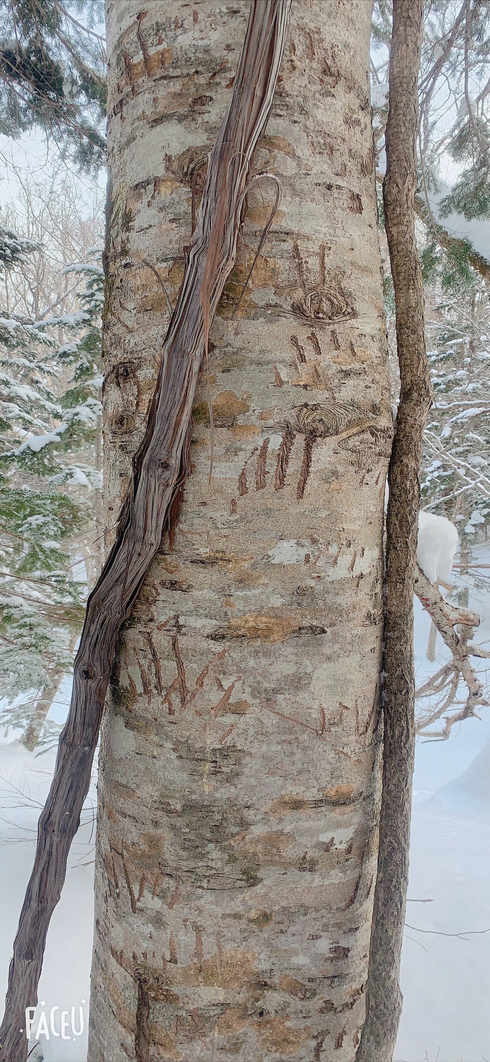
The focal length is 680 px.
Checking: how far is the clump of snow on twig from my camera right now?
106.1 cm.
Let me know the depth of the spot at pixel (211, 818).
64.8 cm.
The spot at pixel (110, 618): less than 100 cm from camera? Answer yes or no.
Yes.
What's the camera's distance to the spot at pixel (317, 196)?
66.8 cm.
What is the Euclidean distance between the clump of snow on twig at (436, 546) and the spot at pixel (110, 618)?
57.8 cm.
What is the distance between the spot at pixel (163, 692) and the spot at pixel (211, 818), measured point to point?
12.6 cm.
Given 50 cm, is the spot at pixel (163, 692) nearer the camera than that? Answer yes or no.
No.
